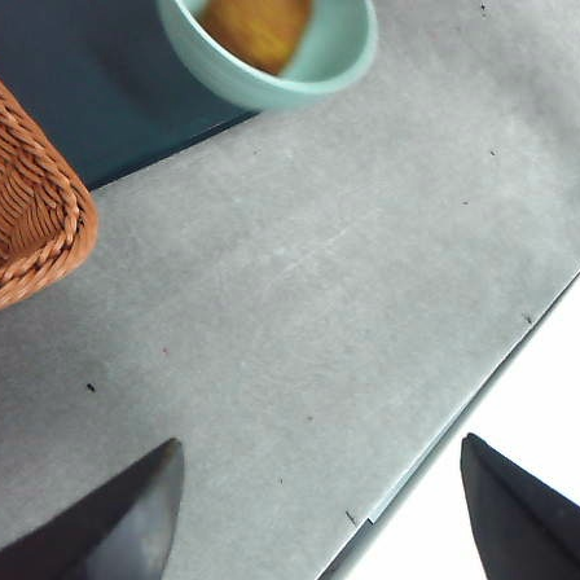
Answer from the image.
Would a 60cm advance of the TCP along its approach vector fall short of the bowl at pixel x=290, y=91? Answer: nope
To get the yellow-brown fruit at pixel x=256, y=26 straight ahead of the gripper, up or down in its camera view? Answer: up
Would the gripper still be short of the yellow-brown fruit at pixel x=256, y=26 after advancing 50cm in the direction it points? Answer: nope
Is the bowl at pixel x=290, y=91 left or right of the gripper, and by how much, in centimeters? Answer: 2.0 left
For alignment with the yellow-brown fruit at pixel x=256, y=26, would you move the gripper left or right? Answer: left
